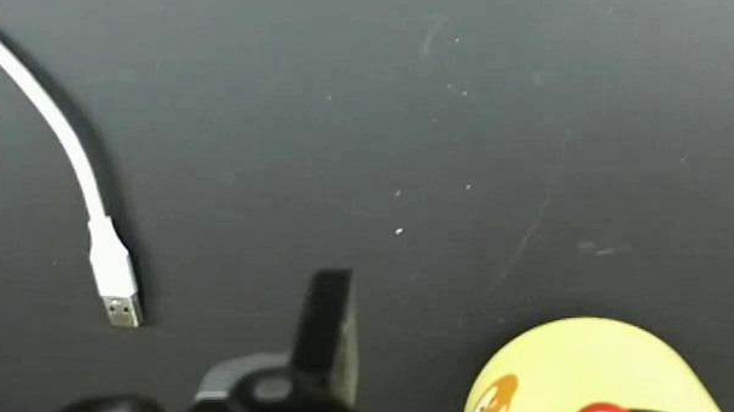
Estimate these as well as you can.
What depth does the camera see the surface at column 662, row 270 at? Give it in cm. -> ~30.0 cm.
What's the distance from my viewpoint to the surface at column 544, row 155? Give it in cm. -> ~29.5 cm.
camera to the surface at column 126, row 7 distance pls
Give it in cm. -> ~29.9 cm.
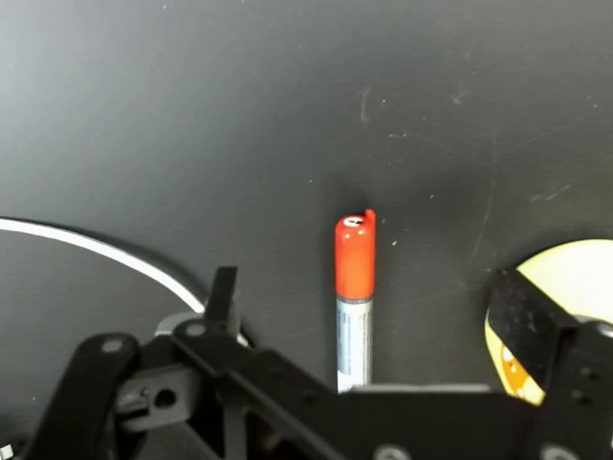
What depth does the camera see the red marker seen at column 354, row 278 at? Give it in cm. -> ~22.4 cm.
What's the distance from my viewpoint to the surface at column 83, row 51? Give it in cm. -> ~19.1 cm.
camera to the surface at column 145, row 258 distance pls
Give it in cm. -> ~23.5 cm.
